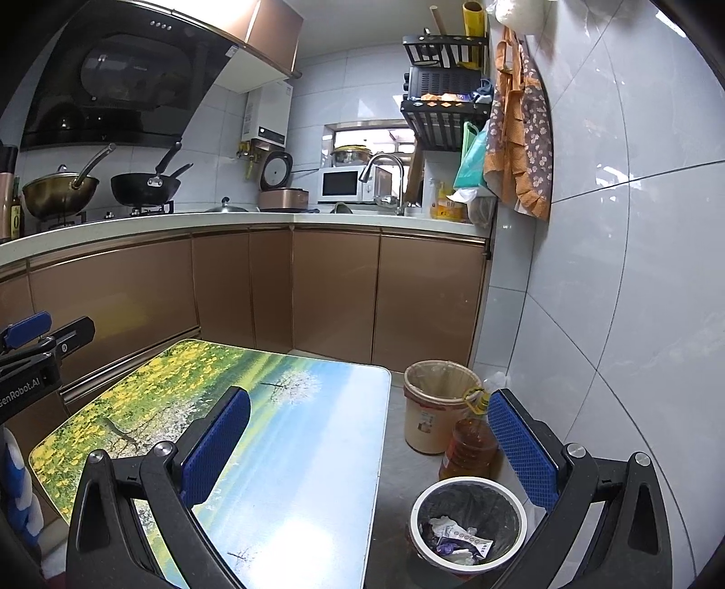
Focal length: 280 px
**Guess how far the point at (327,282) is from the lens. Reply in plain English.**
The picture puts the point at (327,282) at a depth of 1308 millimetres.

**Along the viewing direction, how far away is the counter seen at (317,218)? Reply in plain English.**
The counter seen at (317,218) sits 1233 millimetres from the camera.

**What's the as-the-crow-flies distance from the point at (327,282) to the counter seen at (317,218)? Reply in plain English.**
From the point at (327,282) to the counter seen at (317,218) it is 306 millimetres.

